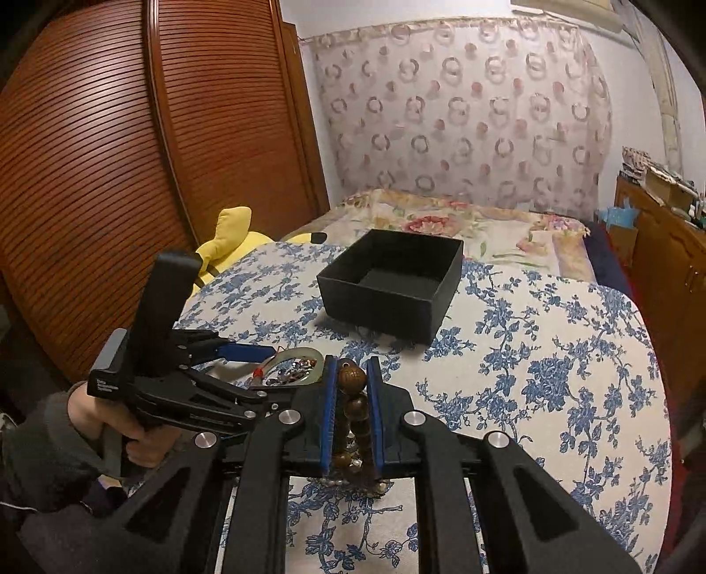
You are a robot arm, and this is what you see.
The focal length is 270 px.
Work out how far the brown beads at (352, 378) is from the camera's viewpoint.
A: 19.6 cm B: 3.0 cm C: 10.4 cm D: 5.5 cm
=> C
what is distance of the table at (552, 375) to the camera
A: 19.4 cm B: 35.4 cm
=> A
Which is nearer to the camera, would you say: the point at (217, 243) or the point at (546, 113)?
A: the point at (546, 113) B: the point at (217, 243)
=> B
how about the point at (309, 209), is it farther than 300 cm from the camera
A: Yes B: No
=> B
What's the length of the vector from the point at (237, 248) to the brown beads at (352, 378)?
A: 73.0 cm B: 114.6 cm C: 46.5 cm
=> A
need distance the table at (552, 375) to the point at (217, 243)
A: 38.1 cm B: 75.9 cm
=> B
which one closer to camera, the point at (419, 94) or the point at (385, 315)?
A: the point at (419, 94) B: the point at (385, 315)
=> B
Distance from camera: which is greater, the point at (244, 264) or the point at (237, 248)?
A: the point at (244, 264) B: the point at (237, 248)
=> B
